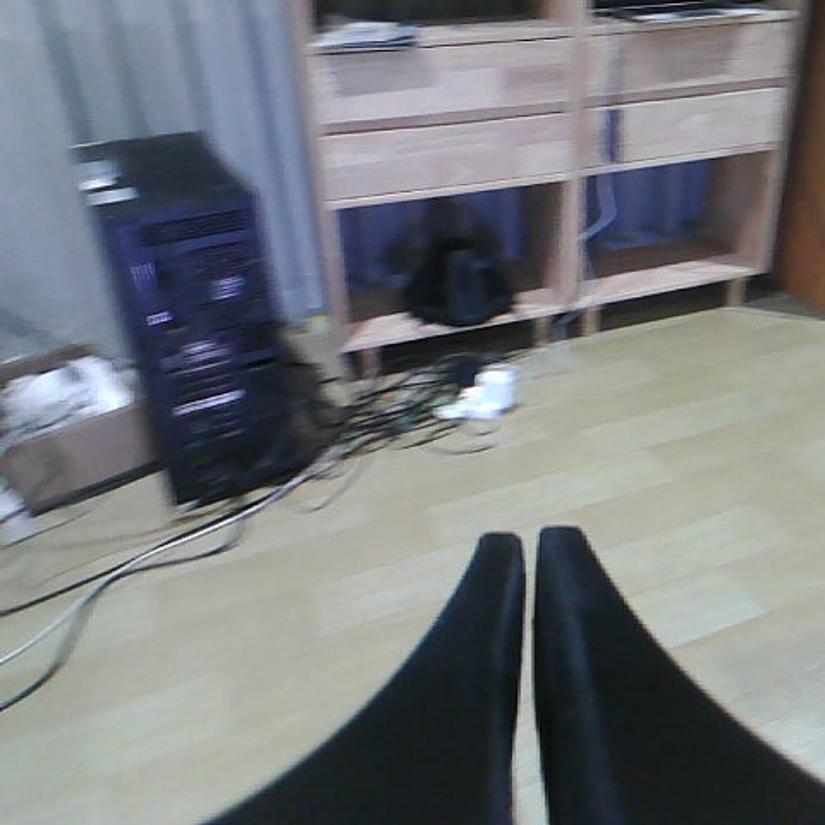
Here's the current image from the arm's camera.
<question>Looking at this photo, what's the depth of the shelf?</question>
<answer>175 cm.</answer>
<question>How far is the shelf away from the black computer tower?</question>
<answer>63 cm.</answer>
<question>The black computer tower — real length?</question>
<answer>75 cm.</answer>
